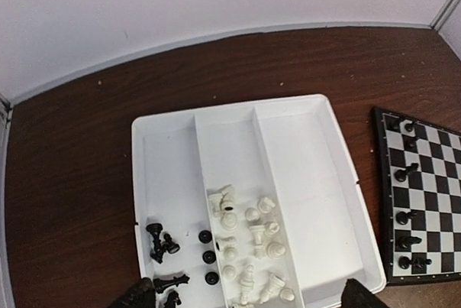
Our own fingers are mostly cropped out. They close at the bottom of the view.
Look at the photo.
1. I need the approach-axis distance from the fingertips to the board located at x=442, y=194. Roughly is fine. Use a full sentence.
Looking down the gripper's axis, the fingertips are behind the board located at x=442, y=194 by 22 centimetres.
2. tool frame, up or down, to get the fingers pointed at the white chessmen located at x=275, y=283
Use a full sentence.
To aim directly at the white chessmen located at x=275, y=283, the end effector must shift, in its own frame, down.
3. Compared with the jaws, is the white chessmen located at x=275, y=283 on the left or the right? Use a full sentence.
Relative to the end effector, the white chessmen located at x=275, y=283 falls on the right.
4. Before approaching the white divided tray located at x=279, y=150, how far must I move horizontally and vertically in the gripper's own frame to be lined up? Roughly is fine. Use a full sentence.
The in-plane displacement from the gripper axis to the white divided tray located at x=279, y=150 amounts to 4 centimetres to the right and 4 centimetres down.
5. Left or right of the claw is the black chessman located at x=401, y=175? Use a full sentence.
In this image, the black chessman located at x=401, y=175 sits on the gripper's right.
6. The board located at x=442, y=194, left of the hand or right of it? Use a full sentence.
The lateral correction needed for the board located at x=442, y=194 is to the right.
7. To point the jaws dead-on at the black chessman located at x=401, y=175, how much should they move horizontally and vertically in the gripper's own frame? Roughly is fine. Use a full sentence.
The in-plane displacement from the gripper axis to the black chessman located at x=401, y=175 amounts to 22 centimetres to the right and 7 centimetres down.
